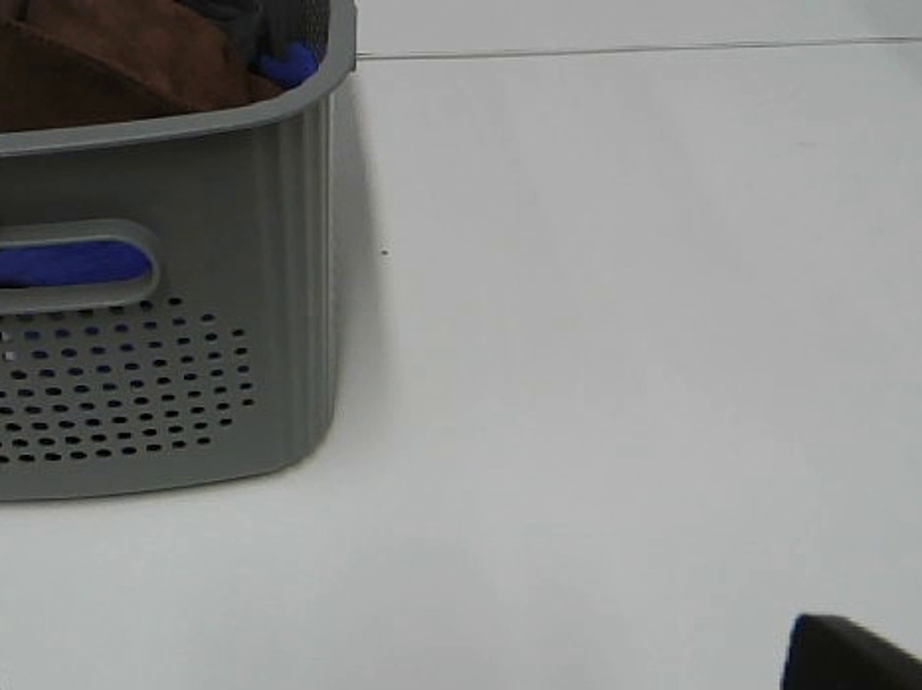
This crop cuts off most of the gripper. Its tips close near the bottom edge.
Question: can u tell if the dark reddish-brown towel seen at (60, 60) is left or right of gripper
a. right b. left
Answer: b. left

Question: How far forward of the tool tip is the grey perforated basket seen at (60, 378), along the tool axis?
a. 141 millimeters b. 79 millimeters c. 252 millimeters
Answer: c. 252 millimeters

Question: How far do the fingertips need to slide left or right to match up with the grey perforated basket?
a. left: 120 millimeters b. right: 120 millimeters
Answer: a. left: 120 millimeters

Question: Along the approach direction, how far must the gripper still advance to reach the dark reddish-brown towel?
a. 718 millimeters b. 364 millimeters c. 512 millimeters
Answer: b. 364 millimeters

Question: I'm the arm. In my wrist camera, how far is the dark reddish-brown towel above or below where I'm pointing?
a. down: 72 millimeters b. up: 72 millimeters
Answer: b. up: 72 millimeters

